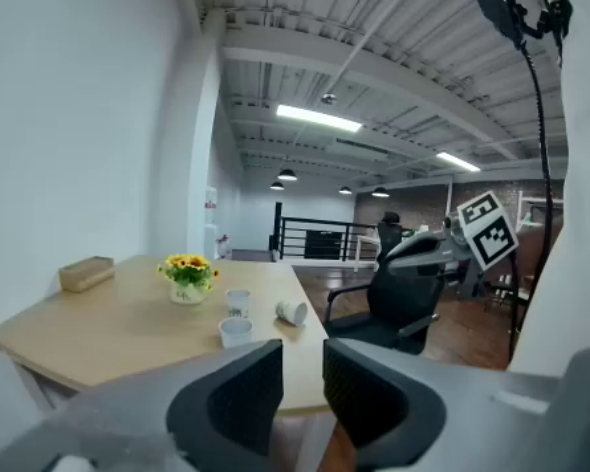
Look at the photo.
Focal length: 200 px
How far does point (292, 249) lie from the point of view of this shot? Its depth is about 4.05 m.
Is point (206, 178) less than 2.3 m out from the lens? yes
